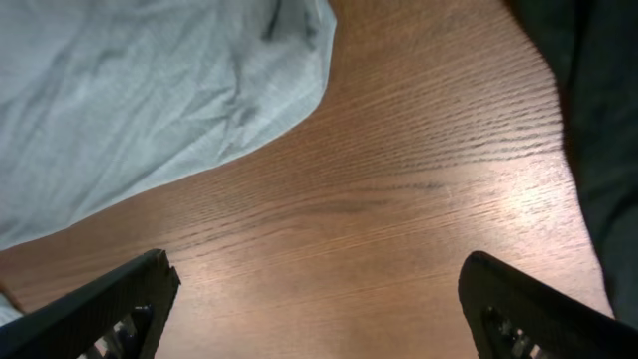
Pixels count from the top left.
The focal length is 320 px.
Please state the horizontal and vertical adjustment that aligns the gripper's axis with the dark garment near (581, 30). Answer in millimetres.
119 to the right, 72 up

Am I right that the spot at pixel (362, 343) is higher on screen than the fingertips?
no

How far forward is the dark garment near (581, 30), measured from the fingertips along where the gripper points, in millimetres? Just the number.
88

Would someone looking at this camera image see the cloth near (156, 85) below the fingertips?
no

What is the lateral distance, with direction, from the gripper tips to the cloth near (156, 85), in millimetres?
95 to the left

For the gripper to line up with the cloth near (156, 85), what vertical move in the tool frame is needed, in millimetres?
42 up

